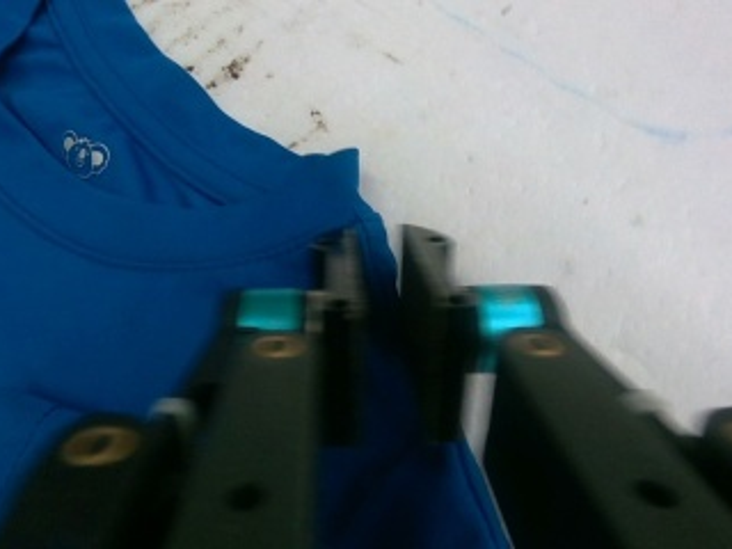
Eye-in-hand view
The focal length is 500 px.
### Do you think the spot at pixel (298, 211) or the spot at pixel (520, 142) is closer to the camera? Tell me briefly.
Closer: the spot at pixel (298, 211)

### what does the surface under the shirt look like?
it's a white surface with some dark brown smudges and a faint blue line.

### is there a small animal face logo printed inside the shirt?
yes, there is

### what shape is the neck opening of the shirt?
it's rounded, like a crew neck.

### What's the camera depth reading for the spot at pixel (186, 339) (cm)? Answer in a sentence.
The depth is 9.6 cm.

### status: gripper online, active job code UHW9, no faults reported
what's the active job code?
it's UHW9

